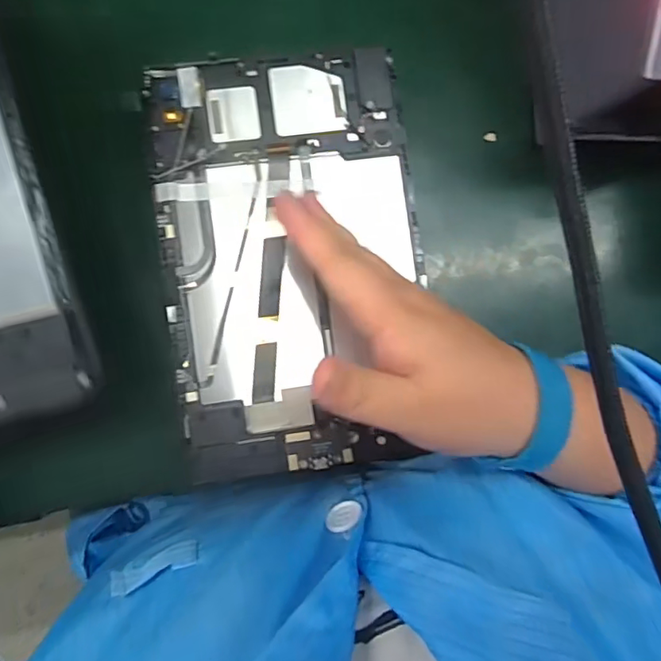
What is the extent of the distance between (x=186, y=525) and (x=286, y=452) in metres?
0.065

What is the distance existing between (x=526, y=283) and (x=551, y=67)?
13.9cm

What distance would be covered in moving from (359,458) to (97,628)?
0.148m

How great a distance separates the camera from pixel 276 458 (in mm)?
307

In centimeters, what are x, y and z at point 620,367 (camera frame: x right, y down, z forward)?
(15.3, 1.9, 28.8)

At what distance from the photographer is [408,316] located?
222 mm

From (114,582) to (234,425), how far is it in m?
0.095

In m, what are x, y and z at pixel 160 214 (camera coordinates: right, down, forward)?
(-0.096, -0.066, 0.309)

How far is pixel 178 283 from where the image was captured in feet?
1.012

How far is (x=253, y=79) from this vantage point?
0.320 m

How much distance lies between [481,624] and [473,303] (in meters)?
0.213

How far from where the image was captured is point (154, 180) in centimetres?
31.0

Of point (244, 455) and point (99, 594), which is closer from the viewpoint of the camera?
point (99, 594)

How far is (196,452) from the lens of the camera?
0.302 m

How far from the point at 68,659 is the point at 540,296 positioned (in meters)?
0.331

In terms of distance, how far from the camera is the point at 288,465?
0.305m

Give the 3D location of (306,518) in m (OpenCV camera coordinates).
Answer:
(-0.012, 0.096, 0.279)

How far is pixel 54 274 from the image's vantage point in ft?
0.816

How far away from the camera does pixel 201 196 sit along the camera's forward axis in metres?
0.314

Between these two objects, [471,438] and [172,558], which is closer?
[471,438]

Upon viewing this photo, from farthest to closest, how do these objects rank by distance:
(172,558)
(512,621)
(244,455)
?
(244,455) → (172,558) → (512,621)

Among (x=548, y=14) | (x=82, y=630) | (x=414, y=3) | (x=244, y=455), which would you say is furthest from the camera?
(x=414, y=3)

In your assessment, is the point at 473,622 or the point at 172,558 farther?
the point at 172,558
